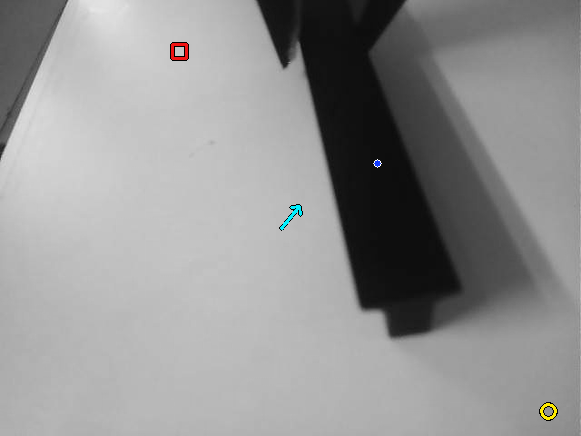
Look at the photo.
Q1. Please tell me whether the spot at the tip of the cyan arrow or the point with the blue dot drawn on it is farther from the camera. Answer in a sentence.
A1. The spot at the tip of the cyan arrow is farther.

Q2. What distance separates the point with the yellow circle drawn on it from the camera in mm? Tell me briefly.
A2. Approximately 66 millimeters.

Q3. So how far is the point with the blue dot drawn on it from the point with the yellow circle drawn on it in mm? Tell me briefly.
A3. About 49 millimeters.

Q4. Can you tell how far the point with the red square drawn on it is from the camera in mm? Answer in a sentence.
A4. The point with the red square drawn on it sits about 151 millimeters away.

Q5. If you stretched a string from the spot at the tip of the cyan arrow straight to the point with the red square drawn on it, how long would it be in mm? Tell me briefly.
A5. Somewhere around 89 millimeters.

